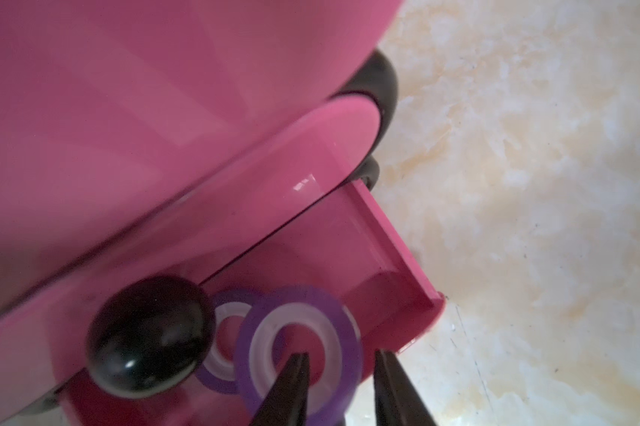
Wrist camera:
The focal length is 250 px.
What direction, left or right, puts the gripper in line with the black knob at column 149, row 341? Left.
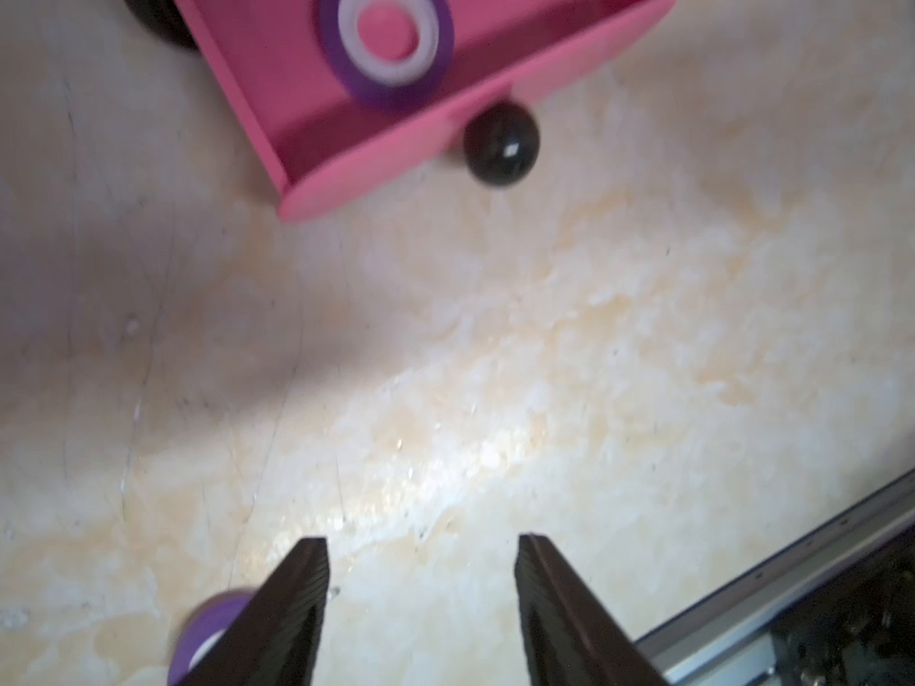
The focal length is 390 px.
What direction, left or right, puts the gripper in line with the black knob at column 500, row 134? Right.
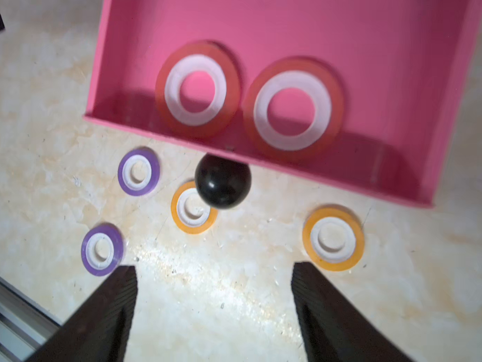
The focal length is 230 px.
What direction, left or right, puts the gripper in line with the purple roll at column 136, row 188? Left.
